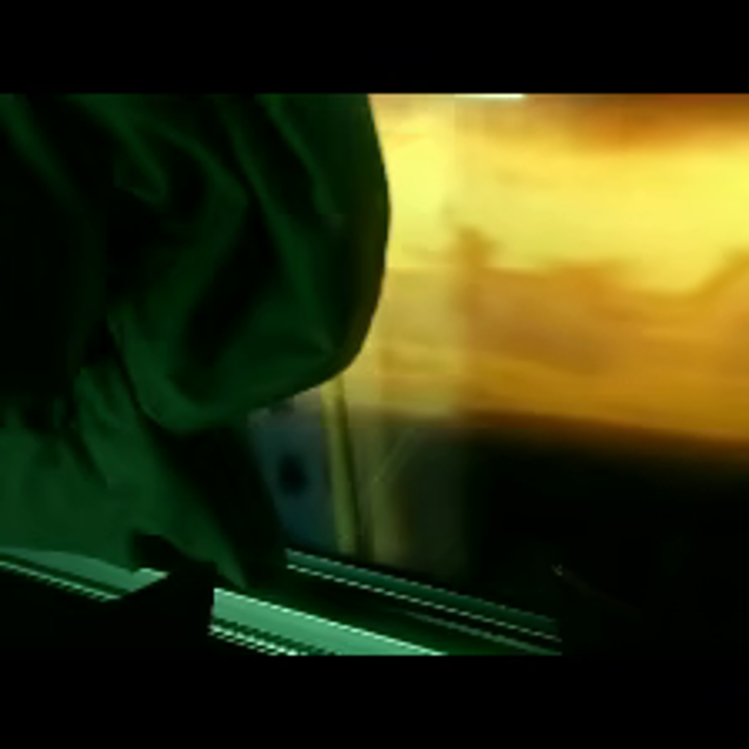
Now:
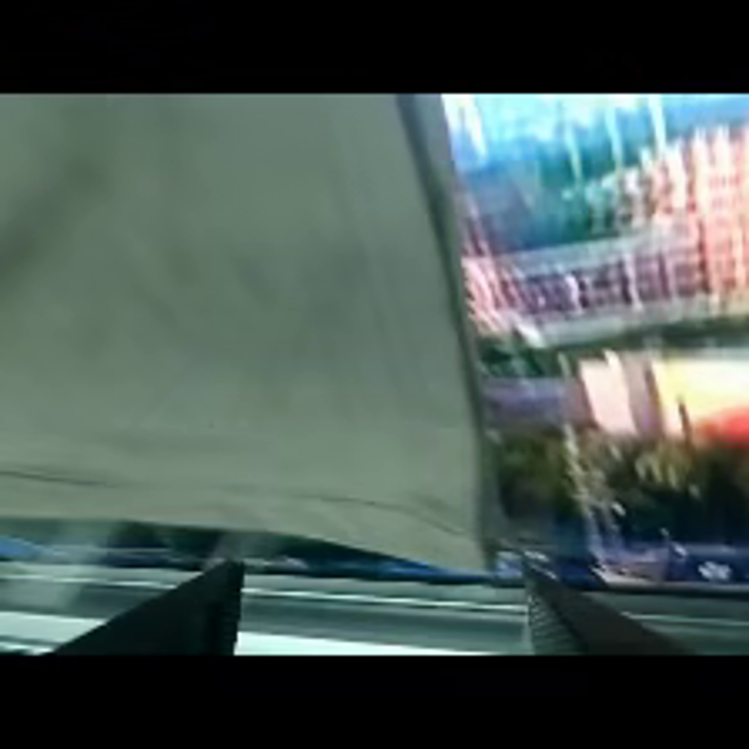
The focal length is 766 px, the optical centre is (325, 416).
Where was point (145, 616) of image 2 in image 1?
on the gripper
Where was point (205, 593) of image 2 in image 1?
on the gripper
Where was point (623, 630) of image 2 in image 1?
on the gripper
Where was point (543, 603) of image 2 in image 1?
on the gripper
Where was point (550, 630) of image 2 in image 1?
on the gripper
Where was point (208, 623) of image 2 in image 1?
on the gripper
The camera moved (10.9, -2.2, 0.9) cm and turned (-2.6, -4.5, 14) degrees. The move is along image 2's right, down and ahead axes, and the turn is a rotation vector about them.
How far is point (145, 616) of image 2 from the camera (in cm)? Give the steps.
Match in image 1: it moves with the camera, so can't triangulate
Depth by eye: about 12.9 cm
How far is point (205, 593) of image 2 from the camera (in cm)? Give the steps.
Match in image 1: it moves with the camera, so can't triangulate
Depth by eye: about 14.2 cm
